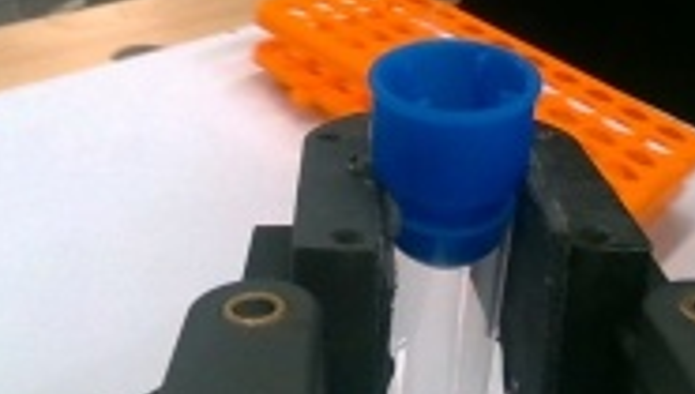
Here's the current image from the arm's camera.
[request] Find the depth of the spot at pixel (531, 208). Report lengths in m.
[reply] Approximately 0.091 m.
[request] If I drew a straight line from the spot at pixel (531, 208) to the spot at pixel (430, 388), how long would it be in m?
[reply] Just about 0.027 m.
[request] At what distance from the camera does the spot at pixel (249, 313) appear in m?
[reply] 0.075 m from the camera.
[request] Kindly provide the distance between the spot at pixel (92, 95) and the spot at pixel (370, 350). Report lengths in m.
[reply] It comes to 0.393 m.
[request] Which would the camera see as farther away: the spot at pixel (92, 95) or the spot at pixel (430, 388)?
[reply] The spot at pixel (92, 95) is the farther one.
[request] What's the distance from my viewpoint to the spot at pixel (433, 20) in m?
[reply] Estimated at 0.500 m.
